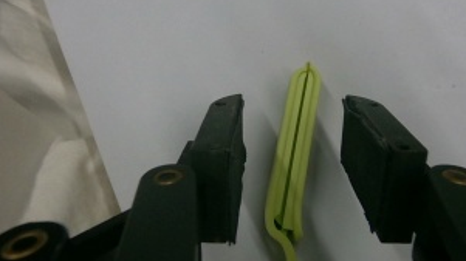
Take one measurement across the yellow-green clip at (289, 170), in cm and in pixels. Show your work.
True span ≈ 1.0 cm
Edges: (272, 168), (306, 172)
Span in the image = √((306 - 272)² + (172 - 168)²) = 34 px
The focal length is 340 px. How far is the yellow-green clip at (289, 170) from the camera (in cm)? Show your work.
Distance from the camera = focal length × true span / span in the image = 340 × 1.0 / 34 = 10.0 cm
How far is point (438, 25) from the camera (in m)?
0.131
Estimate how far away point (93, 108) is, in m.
0.123
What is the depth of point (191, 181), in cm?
6.4
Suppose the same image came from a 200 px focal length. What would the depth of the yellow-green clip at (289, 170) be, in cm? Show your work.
Distance from the camera = focal length × true span / span in the image = 200 × 1.0 / 34 = 5.9 cm
